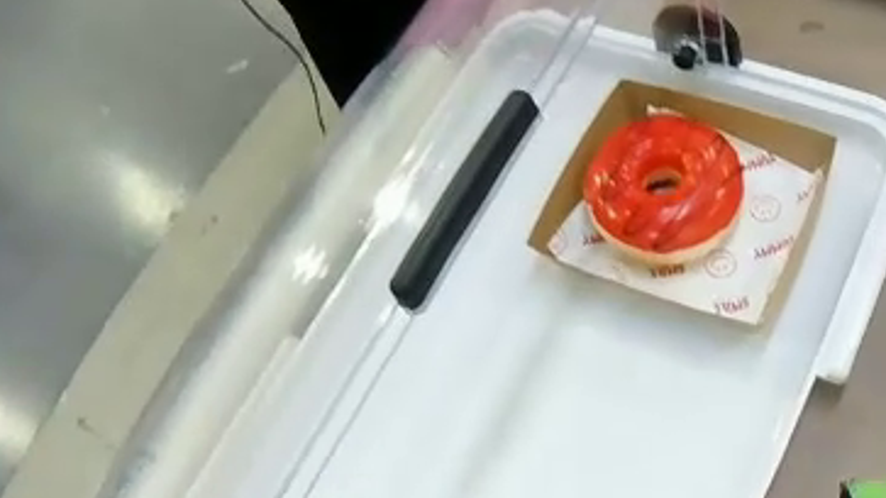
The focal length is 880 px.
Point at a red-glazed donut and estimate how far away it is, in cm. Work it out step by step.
Position in the image: (662, 179)
Edge pixels: (584, 187), (743, 187)
Span in the image = 743 − 584 = 159 px
Real span ≈ 9.0 cm
Distance = focal length × real span ÷ span in the image = 880 × 9.0 ÷ 159 = 49.8 cm
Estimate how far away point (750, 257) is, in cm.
49.6
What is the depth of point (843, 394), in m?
0.46
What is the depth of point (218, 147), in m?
1.93
